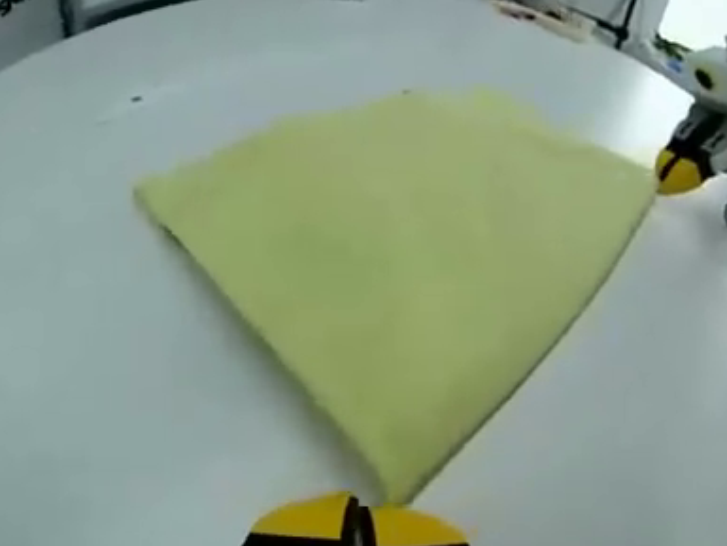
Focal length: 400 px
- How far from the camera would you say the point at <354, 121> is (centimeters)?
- 28.3 cm.
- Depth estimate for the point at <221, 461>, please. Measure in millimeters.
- 120 mm.
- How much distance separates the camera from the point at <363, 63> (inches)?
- 15.7 in.
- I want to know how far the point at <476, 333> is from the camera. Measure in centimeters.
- 16.8 cm.
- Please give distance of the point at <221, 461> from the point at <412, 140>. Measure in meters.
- 0.234 m.
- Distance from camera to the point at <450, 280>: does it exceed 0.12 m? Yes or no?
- Yes.
